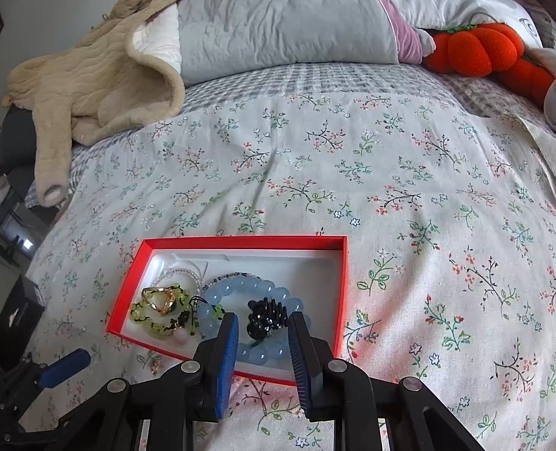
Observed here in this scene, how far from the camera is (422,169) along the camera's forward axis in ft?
0.89

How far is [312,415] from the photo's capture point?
0.190 ft

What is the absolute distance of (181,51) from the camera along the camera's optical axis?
536 mm

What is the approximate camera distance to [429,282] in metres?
0.17

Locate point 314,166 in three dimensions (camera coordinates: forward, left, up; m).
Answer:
(0.308, -0.047, 0.075)

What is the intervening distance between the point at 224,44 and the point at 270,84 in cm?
24.1

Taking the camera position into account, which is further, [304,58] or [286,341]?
[304,58]

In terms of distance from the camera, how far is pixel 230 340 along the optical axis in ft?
0.30

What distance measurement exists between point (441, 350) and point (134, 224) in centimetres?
37.8

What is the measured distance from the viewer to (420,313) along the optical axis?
16.2 centimetres

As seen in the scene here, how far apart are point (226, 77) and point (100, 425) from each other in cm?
75.6

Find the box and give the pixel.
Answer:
(338, 295)

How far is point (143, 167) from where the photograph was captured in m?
0.44

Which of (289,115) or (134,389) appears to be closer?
(134,389)

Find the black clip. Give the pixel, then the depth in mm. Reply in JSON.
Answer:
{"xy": [267, 320], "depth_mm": 142}

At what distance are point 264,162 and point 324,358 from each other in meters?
0.30

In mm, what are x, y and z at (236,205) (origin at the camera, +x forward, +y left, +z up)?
(275, 46, 22)

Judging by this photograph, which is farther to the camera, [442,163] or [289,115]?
[289,115]

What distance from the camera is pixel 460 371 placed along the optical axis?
0.12 meters
